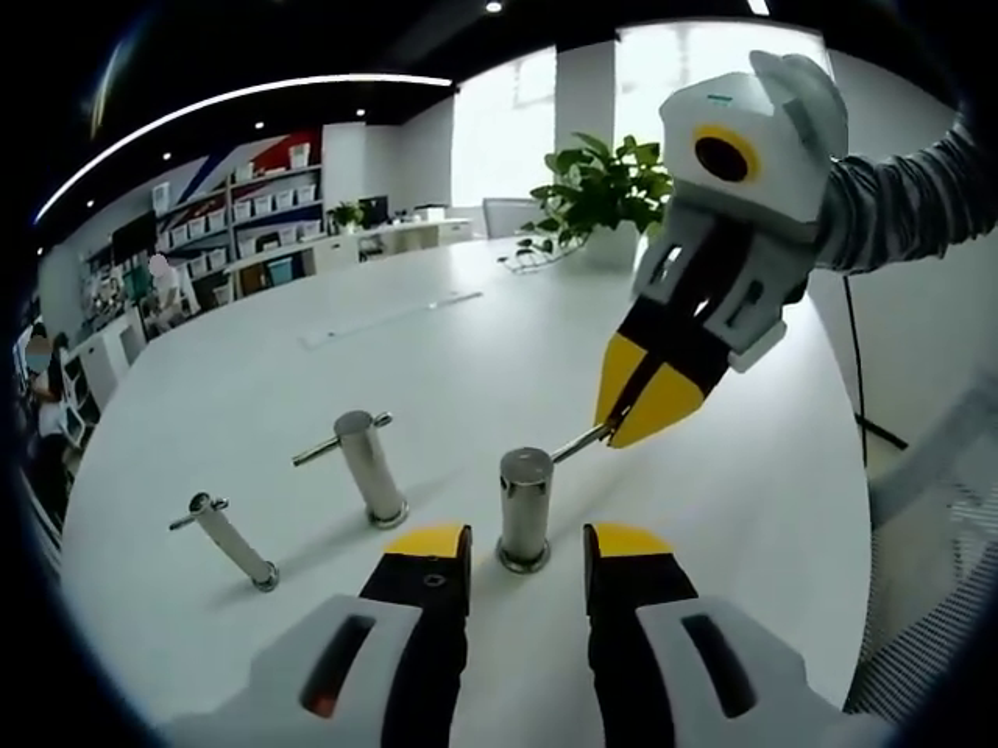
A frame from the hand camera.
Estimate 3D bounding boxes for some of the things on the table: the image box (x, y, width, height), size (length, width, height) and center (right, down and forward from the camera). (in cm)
metal cylinder: [496, 447, 59, 126]; [2.1, 1.9, 6.4]; [1.1, 6.3, 12.7] cm
metal cylinder: [334, 411, 75, 119]; [2.0, 1.7, 6.5]; [-6.3, 5.1, 14.9] cm

